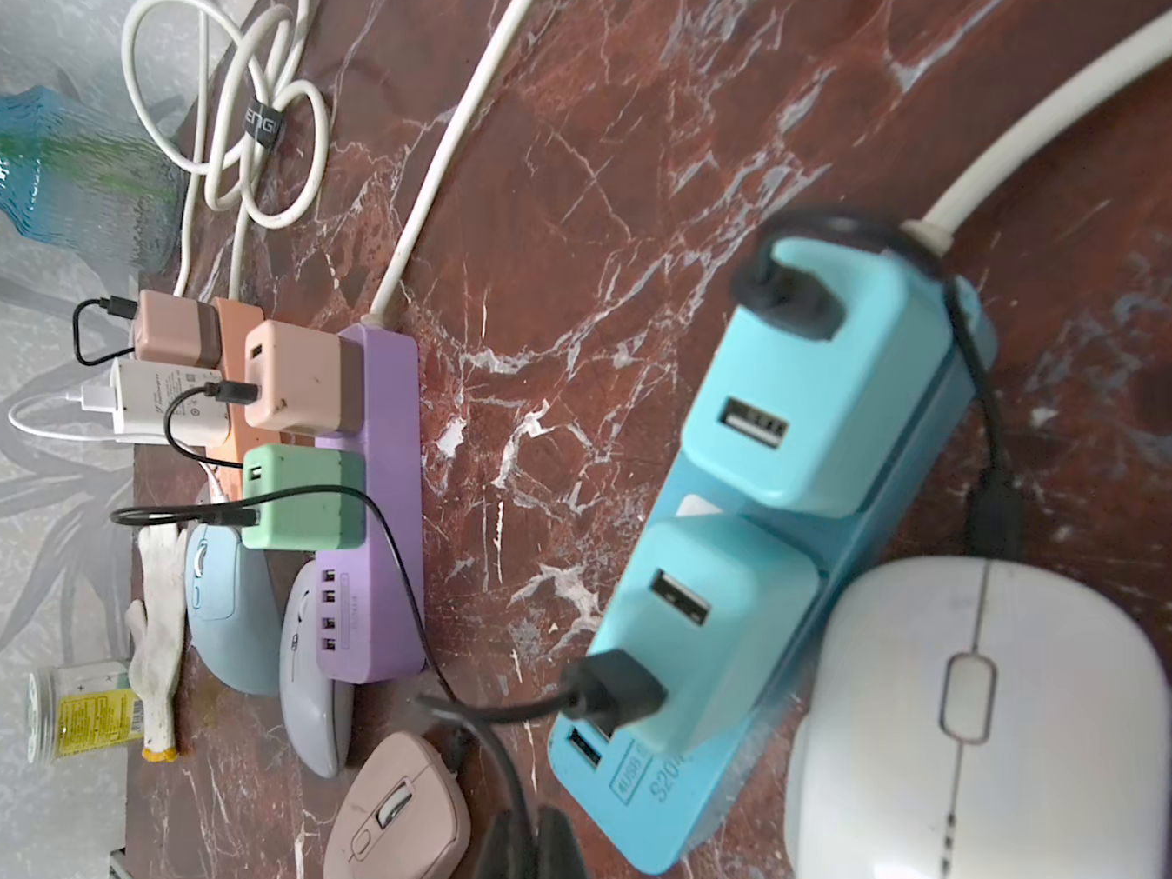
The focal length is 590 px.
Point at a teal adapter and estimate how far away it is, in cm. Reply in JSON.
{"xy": [802, 410], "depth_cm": 9.8}
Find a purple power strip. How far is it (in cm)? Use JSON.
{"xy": [368, 623], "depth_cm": 26.4}
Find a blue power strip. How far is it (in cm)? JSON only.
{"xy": [658, 805], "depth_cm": 16.2}
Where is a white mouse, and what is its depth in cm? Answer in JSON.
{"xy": [982, 743], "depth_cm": 11.3}
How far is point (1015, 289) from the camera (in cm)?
13.8
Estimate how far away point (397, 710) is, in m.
0.298
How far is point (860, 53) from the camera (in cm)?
16.3
